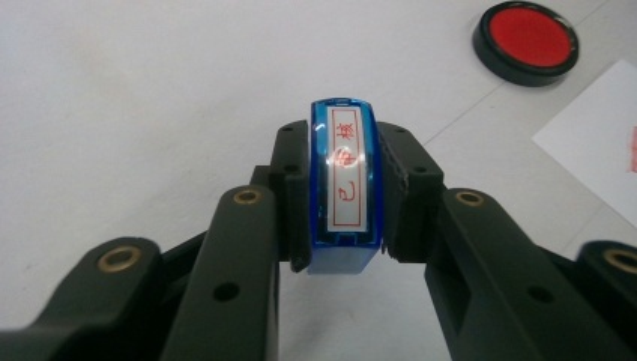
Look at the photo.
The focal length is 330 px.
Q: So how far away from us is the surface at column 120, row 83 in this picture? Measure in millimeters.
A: 197mm
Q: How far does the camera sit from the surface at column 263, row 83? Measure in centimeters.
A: 20.5cm
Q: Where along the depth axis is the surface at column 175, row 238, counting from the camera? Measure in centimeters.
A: 16.1cm
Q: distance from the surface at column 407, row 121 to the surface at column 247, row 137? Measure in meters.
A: 0.098m
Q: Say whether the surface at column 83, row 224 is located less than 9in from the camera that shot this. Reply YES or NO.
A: YES
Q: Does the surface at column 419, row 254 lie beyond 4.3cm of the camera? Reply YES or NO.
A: YES
